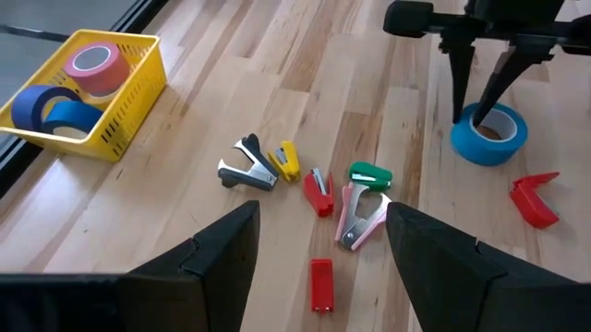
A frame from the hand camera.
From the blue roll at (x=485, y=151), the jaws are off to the left as seen in the photo.
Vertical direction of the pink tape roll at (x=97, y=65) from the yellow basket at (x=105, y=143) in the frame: up
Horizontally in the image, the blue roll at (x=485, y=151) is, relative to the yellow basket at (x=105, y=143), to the right.
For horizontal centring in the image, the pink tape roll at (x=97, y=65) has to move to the right.
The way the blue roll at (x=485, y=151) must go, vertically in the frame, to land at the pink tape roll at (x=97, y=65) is up.
